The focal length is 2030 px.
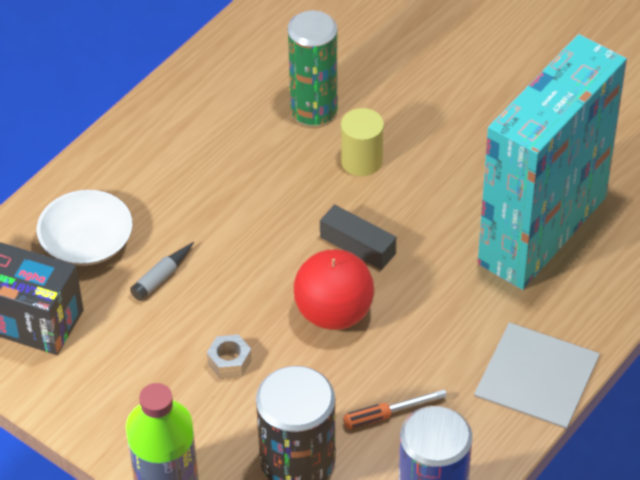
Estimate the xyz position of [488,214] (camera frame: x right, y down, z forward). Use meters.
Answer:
(0.171, -0.026, 2.059)

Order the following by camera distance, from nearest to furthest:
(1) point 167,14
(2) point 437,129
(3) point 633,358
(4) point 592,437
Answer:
(3) point 633,358 → (2) point 437,129 → (4) point 592,437 → (1) point 167,14

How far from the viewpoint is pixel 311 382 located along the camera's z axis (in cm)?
190.1

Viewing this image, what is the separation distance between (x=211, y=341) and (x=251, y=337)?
4.1 centimetres

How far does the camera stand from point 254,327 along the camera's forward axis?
6.825ft

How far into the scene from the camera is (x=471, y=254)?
2138mm

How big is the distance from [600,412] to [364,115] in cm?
102.4

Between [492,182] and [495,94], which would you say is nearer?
[492,182]

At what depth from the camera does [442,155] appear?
2227mm

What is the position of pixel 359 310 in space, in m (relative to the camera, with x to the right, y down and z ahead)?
(0.040, 0.071, 2.037)

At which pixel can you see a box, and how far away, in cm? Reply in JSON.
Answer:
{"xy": [549, 160], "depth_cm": 198.0}

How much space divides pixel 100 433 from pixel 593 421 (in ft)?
4.004

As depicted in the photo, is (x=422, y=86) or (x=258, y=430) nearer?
(x=258, y=430)

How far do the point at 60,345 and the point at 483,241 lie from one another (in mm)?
446

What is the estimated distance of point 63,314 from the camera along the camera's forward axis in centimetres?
204.2

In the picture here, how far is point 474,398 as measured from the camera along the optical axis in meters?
2.021

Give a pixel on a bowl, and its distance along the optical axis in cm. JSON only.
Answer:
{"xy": [84, 227], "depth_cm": 216.3}

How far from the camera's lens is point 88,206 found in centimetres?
216.8

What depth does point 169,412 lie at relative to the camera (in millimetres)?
1843
